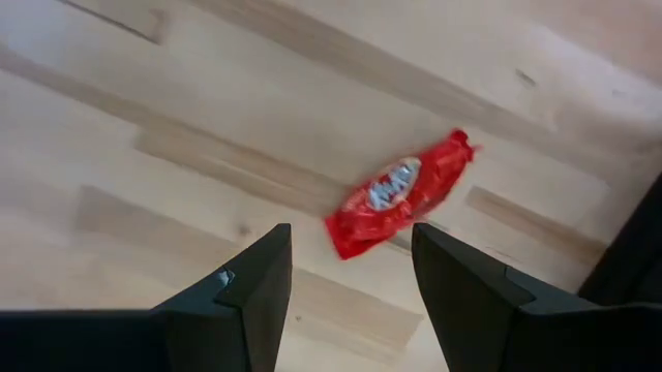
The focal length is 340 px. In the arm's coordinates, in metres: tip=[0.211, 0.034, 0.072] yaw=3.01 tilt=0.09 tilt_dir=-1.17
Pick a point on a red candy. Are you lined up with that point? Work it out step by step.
Red candy: at (398, 196)
Spot straight below the gripper: (354, 174)
Error right in the image ~ 0.022 m
Error up in the image ~ -0.006 m
Image right, in the arm's axes = (cos(yaw), sin(yaw)) = (cos(3.01), sin(3.01)) = (-0.991, 0.131)
Image up, in the arm's axes = (-sin(yaw), cos(yaw)) = (-0.131, -0.991)
Move = error right * image right + error up * image up = 0.022 * (-0.991, 0.131) + (-0.006) * (-0.131, -0.991) = (-0.021, 0.009) m
Goal = tip + move = (0.211, 0.034) + (-0.021, 0.009) = (0.190, 0.043) m
Length of the move = sqrt((-0.021)**2 + 0.009**2) = 0.023 m
Lined up (within 0.02 m)? 0.023 >= 0.02, so no
